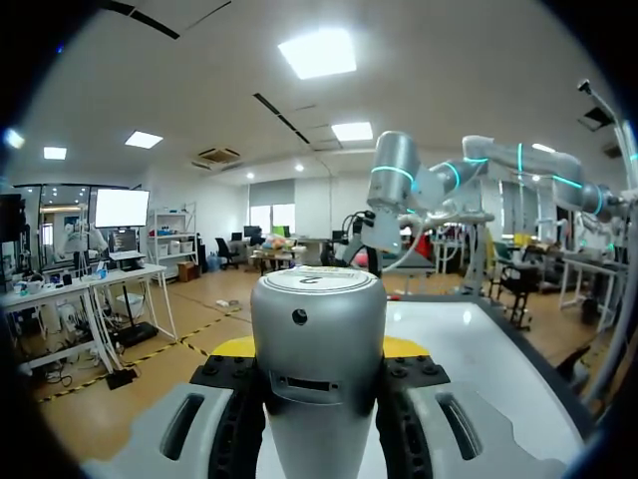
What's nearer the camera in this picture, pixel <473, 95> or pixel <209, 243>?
Pixel <473, 95>.

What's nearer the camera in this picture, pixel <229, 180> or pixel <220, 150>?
Pixel <220, 150>.

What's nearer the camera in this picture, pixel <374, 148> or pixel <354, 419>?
Pixel <354, 419>.

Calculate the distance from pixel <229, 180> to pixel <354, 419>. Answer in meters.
About 5.89m.

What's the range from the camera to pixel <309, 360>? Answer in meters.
About 0.06m.

